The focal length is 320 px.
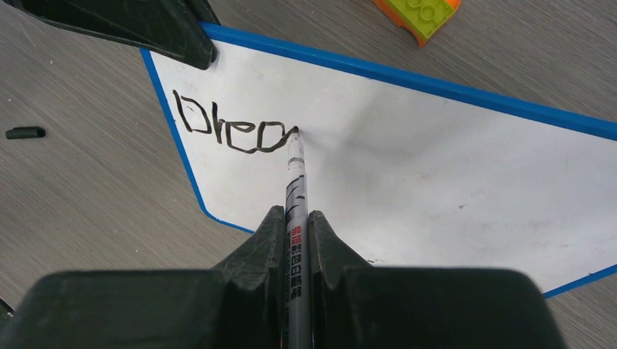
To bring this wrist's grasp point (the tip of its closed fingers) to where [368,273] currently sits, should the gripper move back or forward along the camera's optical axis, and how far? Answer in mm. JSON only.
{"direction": "back", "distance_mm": 113}

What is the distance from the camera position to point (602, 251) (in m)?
0.18

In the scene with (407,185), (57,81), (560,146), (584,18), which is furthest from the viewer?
(57,81)

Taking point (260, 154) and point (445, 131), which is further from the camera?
point (260, 154)

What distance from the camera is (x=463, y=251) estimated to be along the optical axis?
0.758ft

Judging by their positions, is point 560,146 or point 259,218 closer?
point 560,146

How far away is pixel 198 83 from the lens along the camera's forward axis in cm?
17.2

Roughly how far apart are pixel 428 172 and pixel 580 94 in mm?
227

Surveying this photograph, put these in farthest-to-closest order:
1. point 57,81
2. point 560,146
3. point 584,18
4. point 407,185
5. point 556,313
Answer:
1. point 57,81
2. point 556,313
3. point 584,18
4. point 407,185
5. point 560,146

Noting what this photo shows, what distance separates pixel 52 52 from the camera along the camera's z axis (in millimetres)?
361

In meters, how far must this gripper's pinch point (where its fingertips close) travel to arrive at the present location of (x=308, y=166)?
0.06

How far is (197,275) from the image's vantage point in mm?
36

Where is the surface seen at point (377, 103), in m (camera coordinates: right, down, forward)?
(0.035, -0.035, 0.149)

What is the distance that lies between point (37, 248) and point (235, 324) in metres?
0.47

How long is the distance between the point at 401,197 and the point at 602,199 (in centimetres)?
9.7

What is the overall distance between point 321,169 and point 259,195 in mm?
70

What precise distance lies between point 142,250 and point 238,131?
0.25 m

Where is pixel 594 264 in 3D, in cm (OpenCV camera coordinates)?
(17.9, 5.3, 19.2)

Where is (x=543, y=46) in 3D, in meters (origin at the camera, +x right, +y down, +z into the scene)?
(0.220, -0.122, 0.287)

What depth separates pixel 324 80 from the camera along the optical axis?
147mm

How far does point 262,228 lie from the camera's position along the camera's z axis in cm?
11.5

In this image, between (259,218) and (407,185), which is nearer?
(407,185)

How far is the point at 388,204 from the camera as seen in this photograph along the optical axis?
0.21m

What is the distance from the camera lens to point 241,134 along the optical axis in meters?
0.20

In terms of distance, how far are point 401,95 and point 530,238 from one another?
136 mm

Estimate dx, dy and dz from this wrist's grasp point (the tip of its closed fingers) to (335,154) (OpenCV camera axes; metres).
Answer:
(0.022, -0.032, 0.038)

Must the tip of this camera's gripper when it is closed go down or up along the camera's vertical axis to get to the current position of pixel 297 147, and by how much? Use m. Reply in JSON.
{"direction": "up", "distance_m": 0.035}
